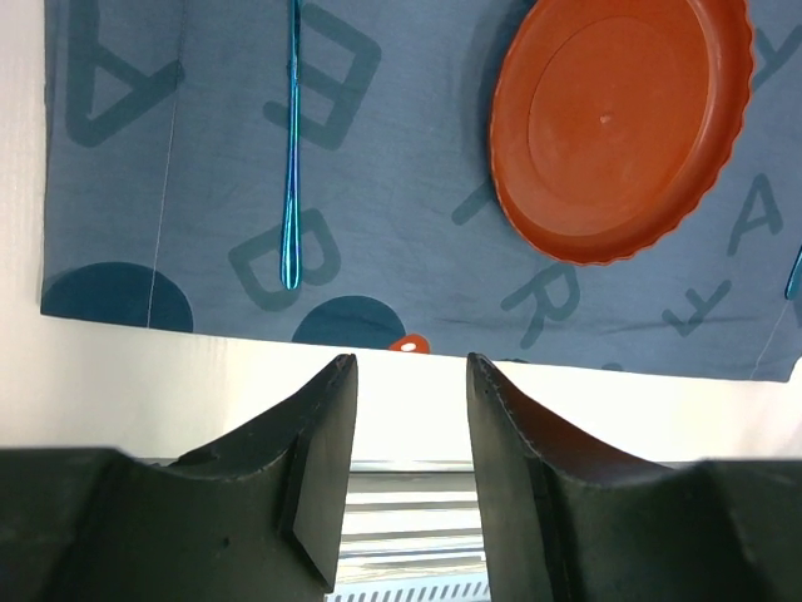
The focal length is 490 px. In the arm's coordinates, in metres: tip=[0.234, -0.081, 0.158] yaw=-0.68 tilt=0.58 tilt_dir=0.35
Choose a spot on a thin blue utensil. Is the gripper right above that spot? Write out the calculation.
Thin blue utensil: pixel (291, 269)
Where the gripper would land: (332, 246)
Gap right in the image ≈ -0.023 m
Gap up in the image ≈ -0.011 m
Image right, in the arm's axes = (cos(yaw), sin(yaw)) = (cos(-0.68), sin(-0.68)) = (0.778, -0.629)
Image up, in the arm's axes = (-sin(yaw), cos(yaw)) = (0.629, 0.778)
Move = gap right × image right + gap up × image up = -0.023 × (0.778, -0.629) + (-0.011) × (0.629, 0.778) = (-0.025, 0.006) m
New position = tip + move = (0.234, -0.081) + (-0.025, 0.006) = (0.209, -0.075) m
Distance to move = √((-0.025)² + 0.006²) = 0.026 m
Lined up (within 0.02 m)? 0.026 ≥ 0.02, so no
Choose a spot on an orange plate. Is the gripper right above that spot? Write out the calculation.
Orange plate: pixel (622, 97)
Where the gripper would land: (332, 246)
Gap right in the image ≈ 0.175 m
Gap up in the image ≈ 0.077 m
Image right, in the arm's axes = (cos(yaw), sin(yaw)) = (cos(-0.68), sin(-0.68)) = (0.778, -0.629)
Image up, in the arm's axes = (-sin(yaw), cos(yaw)) = (0.629, 0.778)
Move = gap right × image right + gap up × image up = 0.175 × (0.778, -0.629) + 0.077 × (0.629, 0.778) = (0.185, -0.050) m
New position = tip + move = (0.234, -0.081) + (0.185, -0.050) = (0.419, -0.131) m
Distance to move = √(0.185² + (-0.050)²) = 0.192 m
Lined up (within 0.02 m)? 0.192 ≥ 0.02, so no
